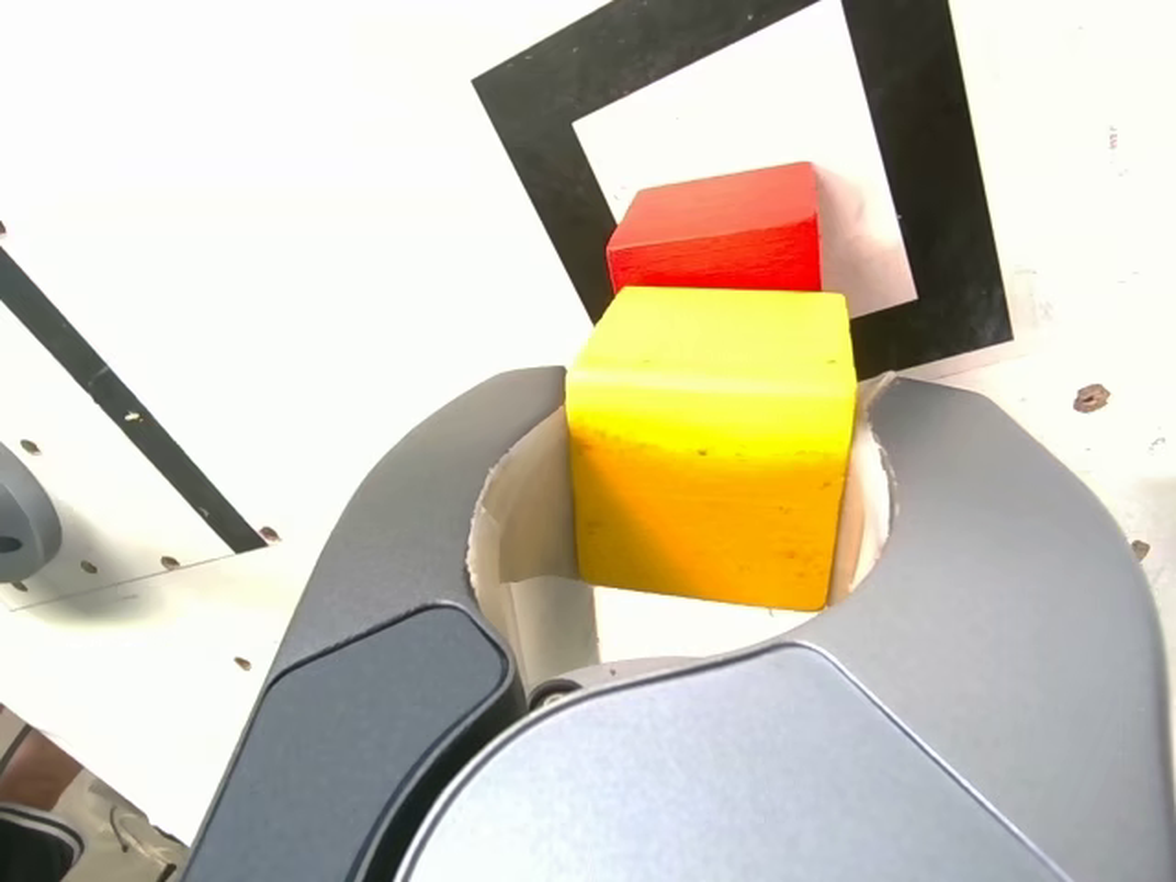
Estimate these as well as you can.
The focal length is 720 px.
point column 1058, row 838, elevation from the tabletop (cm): 14.5
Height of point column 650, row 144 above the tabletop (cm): 0.0
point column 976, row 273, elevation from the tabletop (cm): 0.0
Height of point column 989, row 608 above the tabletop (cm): 12.5
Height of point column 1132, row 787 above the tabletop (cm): 14.0
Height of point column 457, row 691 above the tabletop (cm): 13.9
